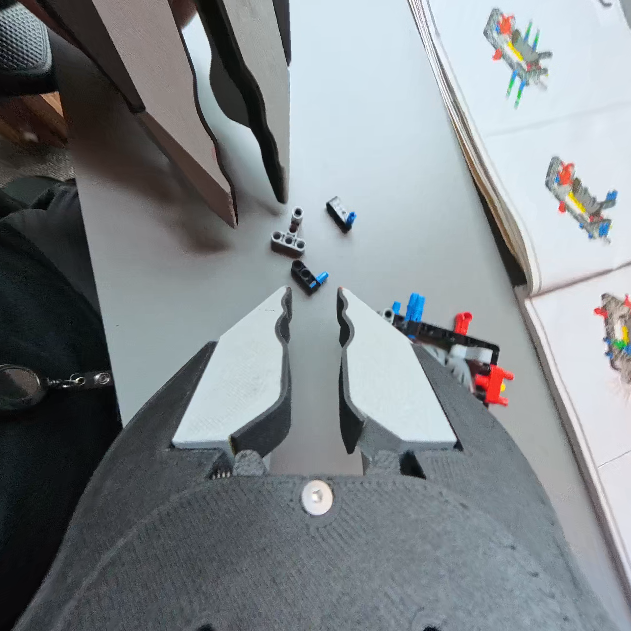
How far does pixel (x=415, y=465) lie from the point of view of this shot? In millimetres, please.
60 millimetres.
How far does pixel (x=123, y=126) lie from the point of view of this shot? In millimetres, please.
169 millimetres.
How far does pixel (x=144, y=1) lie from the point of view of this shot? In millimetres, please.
92 millimetres.
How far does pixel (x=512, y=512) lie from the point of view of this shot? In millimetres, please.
52 millimetres.
